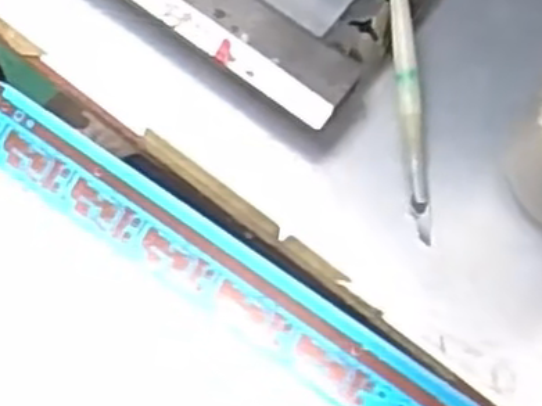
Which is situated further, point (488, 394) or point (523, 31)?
point (523, 31)

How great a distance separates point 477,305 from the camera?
43.8cm

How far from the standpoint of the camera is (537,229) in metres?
0.450

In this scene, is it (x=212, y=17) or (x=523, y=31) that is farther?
(x=523, y=31)

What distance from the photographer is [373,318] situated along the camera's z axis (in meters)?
0.429

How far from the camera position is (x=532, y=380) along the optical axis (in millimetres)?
428

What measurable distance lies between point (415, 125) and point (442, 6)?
69 millimetres

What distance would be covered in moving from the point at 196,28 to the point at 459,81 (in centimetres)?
12.6

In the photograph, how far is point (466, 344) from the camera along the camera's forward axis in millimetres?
431

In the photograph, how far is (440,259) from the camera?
17.35 inches

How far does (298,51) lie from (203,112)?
0.186ft

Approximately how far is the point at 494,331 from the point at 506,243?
4.0 centimetres

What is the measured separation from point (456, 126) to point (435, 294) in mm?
78

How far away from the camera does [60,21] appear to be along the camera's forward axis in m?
0.461

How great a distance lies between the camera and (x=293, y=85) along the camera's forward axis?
16.82 inches

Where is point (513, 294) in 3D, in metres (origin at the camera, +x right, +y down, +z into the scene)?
(0.101, 0.038, 0.440)

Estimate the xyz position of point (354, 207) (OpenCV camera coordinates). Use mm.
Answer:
(36, 1, 444)

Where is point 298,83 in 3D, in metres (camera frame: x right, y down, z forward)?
(0.012, -0.052, 0.427)

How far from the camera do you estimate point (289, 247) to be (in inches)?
17.16

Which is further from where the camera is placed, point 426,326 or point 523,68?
point 523,68
